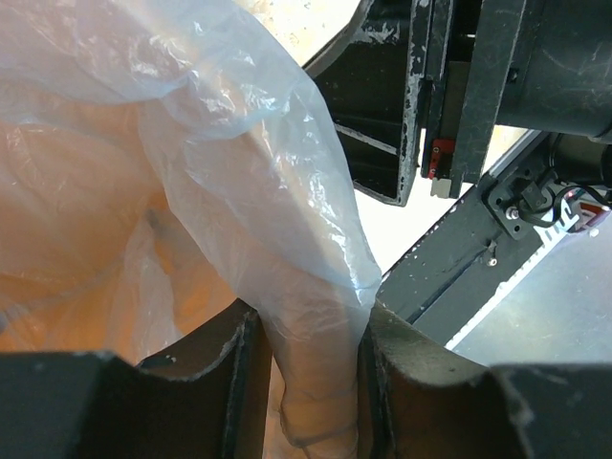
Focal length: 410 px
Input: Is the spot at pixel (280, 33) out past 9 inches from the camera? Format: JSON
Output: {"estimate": true}
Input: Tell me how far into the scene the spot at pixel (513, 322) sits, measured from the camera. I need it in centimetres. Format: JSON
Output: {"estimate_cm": 46.5}
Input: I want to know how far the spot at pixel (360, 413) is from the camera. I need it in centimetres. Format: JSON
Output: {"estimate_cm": 9.8}
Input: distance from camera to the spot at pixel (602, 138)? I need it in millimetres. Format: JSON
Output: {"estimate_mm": 130}
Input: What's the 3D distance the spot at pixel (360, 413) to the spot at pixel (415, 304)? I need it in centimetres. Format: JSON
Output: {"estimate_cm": 33.3}
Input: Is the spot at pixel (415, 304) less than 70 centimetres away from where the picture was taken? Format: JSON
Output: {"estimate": true}
